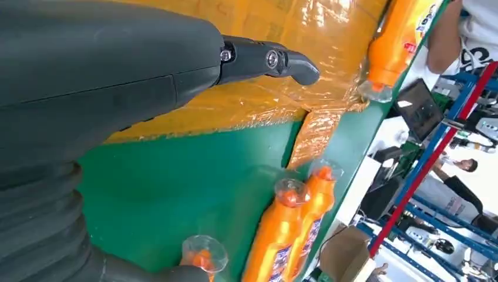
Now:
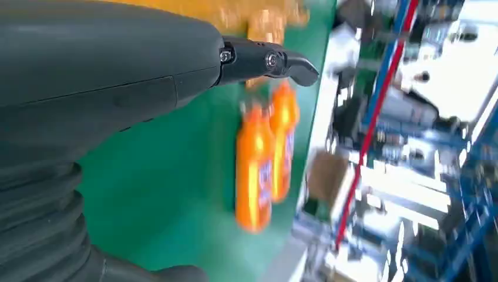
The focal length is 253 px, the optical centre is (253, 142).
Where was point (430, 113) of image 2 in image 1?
[471, 207]
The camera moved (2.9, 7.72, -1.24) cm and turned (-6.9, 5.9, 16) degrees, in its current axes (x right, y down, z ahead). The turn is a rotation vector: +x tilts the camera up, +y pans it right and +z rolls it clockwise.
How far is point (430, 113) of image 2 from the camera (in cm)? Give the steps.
In image 1: (471, 207)
Lens distortion: small
With the camera's turn undone = (471, 207) rotated by (6.9, -5.9, -16) degrees = (432, 119)
Shift in y = 119 - 113 = 6 px, too small to triangulate
Depth by eye ≈ 247.8 cm
